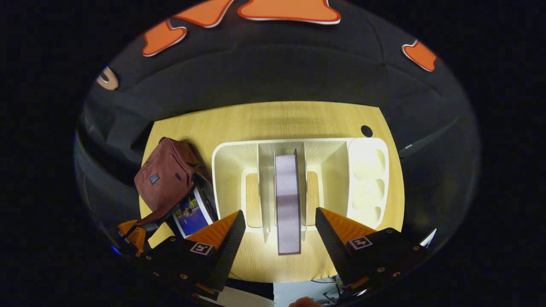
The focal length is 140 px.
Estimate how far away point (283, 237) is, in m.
0.139
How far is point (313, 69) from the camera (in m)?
0.252
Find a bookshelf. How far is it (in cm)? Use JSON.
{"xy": [225, 158], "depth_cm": 27.2}
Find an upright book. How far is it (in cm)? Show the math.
Location: (288, 201)
Edges: (275, 202), (299, 201)
Size in the image = sqrt((299 - 275)^2 + (202 - 201)^2) = 24 px
Actual size ≈ 2.9 cm
Distance from the camera = focal length * actual size / size in the image = 140 * 2.9 / 24 = 16.9 cm
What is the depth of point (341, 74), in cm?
25.4
